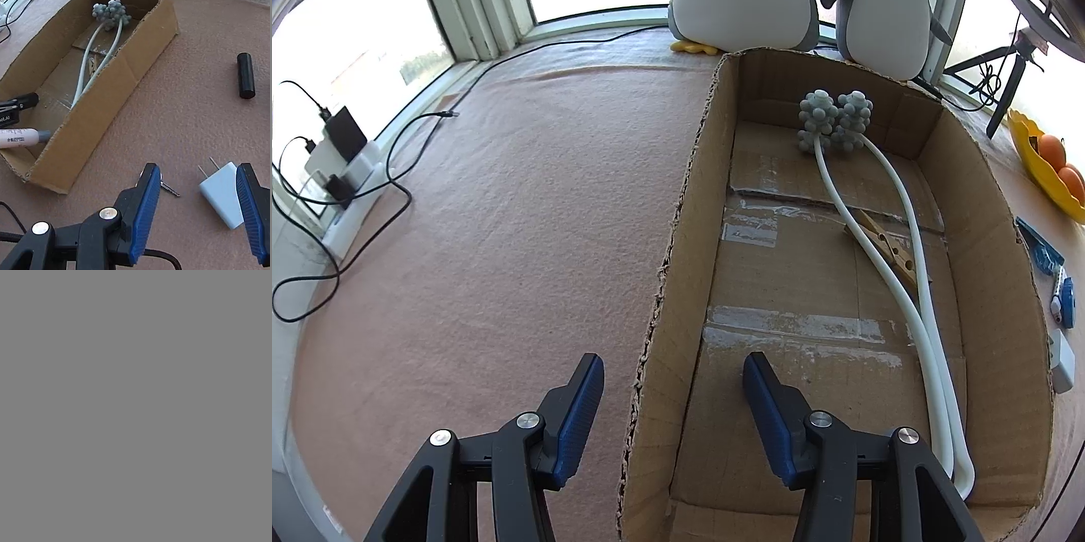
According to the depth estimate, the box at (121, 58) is 22.3 cm from the camera.
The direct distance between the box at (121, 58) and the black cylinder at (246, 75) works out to 12.8 cm.
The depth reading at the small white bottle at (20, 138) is 24.5 cm.
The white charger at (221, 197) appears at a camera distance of 17.0 cm.
